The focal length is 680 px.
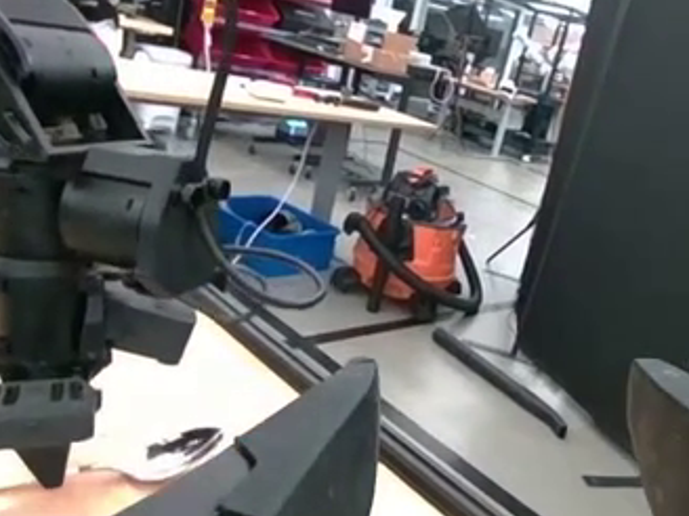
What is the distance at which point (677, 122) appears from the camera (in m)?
2.10

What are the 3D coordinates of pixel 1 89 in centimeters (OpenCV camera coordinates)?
(-16.3, -8.1, 35.1)

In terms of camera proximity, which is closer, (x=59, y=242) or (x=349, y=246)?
(x=59, y=242)

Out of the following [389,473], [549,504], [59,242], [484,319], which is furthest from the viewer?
[484,319]

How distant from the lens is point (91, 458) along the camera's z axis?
489 mm

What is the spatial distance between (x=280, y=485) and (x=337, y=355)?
247.9 cm

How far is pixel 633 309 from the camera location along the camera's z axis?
2.27m

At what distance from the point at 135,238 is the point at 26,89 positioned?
0.09 metres

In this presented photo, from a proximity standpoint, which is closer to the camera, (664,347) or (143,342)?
(143,342)

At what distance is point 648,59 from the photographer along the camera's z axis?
2.22 m

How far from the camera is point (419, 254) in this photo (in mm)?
2876

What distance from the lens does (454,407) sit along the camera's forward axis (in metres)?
2.33

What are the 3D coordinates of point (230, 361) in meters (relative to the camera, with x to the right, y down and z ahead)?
(-0.103, 0.096, 0.643)

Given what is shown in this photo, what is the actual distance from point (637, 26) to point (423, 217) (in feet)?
3.68

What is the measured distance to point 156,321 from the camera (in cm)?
43.2

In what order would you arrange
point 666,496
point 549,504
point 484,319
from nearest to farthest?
point 666,496, point 549,504, point 484,319

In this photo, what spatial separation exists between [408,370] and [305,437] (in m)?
2.50

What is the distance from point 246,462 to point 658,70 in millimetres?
2457

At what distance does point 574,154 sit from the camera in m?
2.57

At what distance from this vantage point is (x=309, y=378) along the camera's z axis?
611mm

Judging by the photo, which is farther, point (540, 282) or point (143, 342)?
point (540, 282)

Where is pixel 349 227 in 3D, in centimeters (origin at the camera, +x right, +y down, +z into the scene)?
(3.5, -13.5, 307.9)

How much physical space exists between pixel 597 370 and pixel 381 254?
996mm
